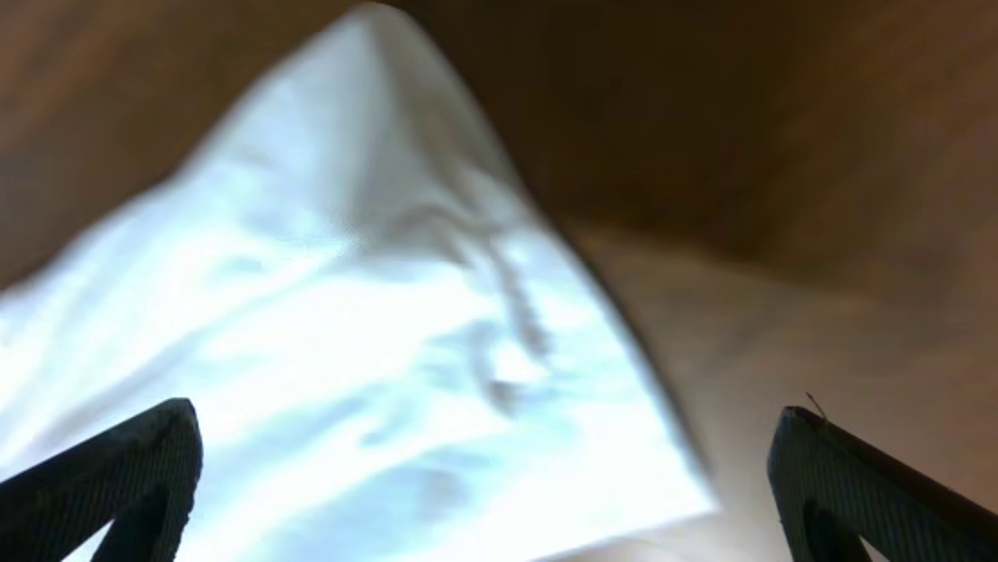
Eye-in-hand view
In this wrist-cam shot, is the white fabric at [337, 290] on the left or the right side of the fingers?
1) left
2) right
1
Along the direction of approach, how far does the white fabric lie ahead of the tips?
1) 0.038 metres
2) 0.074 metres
2
